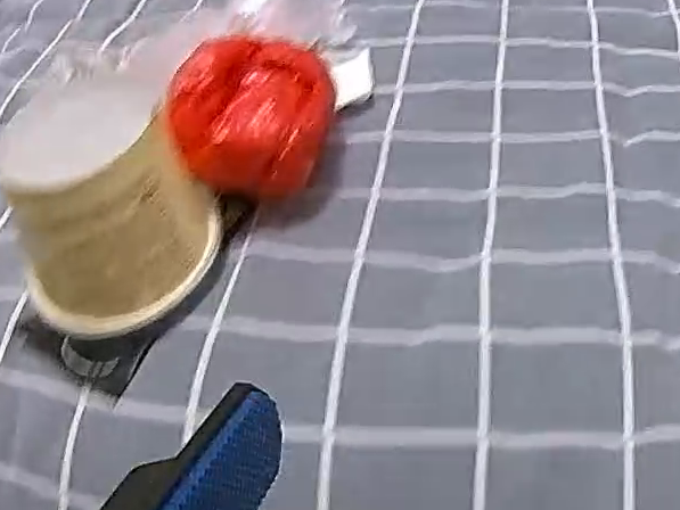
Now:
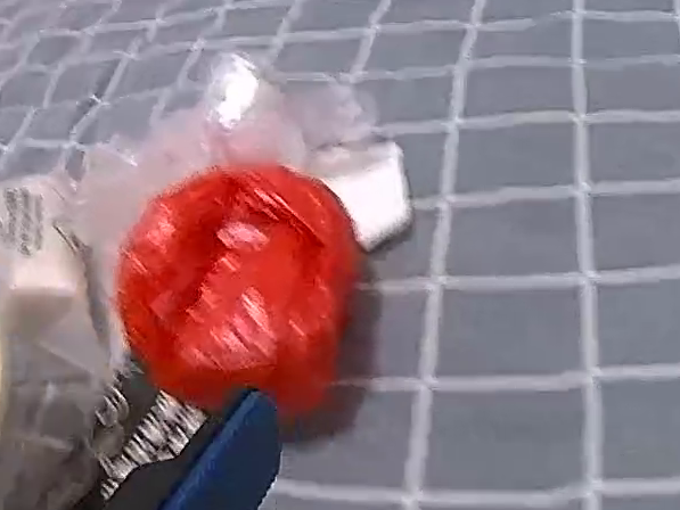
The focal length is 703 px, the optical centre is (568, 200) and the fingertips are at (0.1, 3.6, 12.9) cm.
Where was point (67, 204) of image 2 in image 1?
[111, 73]
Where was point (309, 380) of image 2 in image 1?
[299, 161]
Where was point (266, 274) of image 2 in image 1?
[276, 94]
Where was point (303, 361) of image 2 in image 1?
[295, 150]
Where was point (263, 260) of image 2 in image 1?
[274, 87]
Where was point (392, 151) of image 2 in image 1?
[363, 52]
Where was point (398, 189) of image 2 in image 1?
[366, 74]
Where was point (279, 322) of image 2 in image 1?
[283, 122]
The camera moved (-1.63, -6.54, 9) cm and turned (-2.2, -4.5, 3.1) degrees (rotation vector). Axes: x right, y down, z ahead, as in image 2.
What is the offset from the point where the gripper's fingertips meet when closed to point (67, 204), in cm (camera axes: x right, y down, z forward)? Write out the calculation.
In image 1: (111, 73)
Lens distortion: too large to triangulate
Depth by eye ~ 22.3 cm
Right of the camera ~ -19.5 cm
Down from the camera ~ 0.1 cm
Offset = (right, down, depth) - fingertips = (-19.5, 0.1, 22.3) - (0.1, 3.6, 12.9) = (-19.6, -3.5, 9.4) cm
Between the fingers? no
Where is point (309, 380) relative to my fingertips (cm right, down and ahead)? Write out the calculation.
In image 1: (299, 161)
Lens distortion: large, but it mostly cancels out here
Without the rotation = (299, 161) rotated by (2.2, 4.5, -3.1) degrees = (358, 148)
Parallax in y = 148 - 380 = -232 px
Pixels from centre = 148 - 200 = -52 px
Depth = (focal length * move down - pixels from centre * move ahead) / parallax = (703 * (-6.54) - (-52) * 9) / (-232) = (-4597.62 - (-468)) / (-232) = -4129.62 / (-232) = 17.8 cm
Right of the camera ~ -7.1 cm
Down from the camera ~ 4.9 cm
Offset = (right, down, depth) - fingertips = (-7.1, 4.9, 17.8) - (0.1, 3.6, 12.9) = (-7.2, 1.3, 4.9) cm
Between the fingers? no
